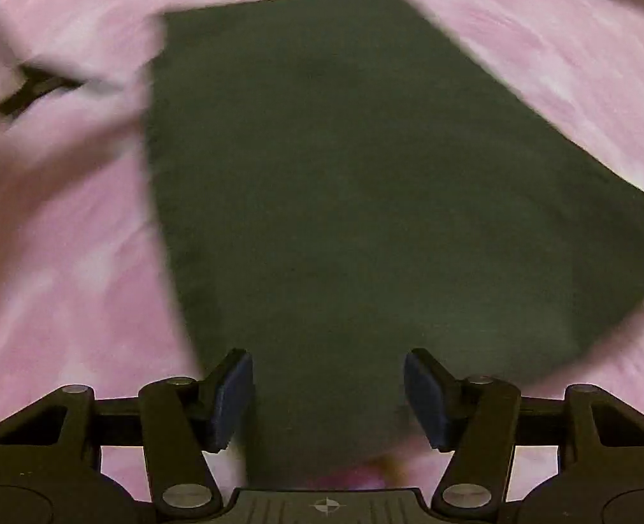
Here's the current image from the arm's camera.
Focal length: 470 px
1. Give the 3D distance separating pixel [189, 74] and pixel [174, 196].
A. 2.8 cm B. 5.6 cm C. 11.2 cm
C. 11.2 cm
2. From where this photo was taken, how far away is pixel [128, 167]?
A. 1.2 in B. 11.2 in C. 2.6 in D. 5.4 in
B. 11.2 in
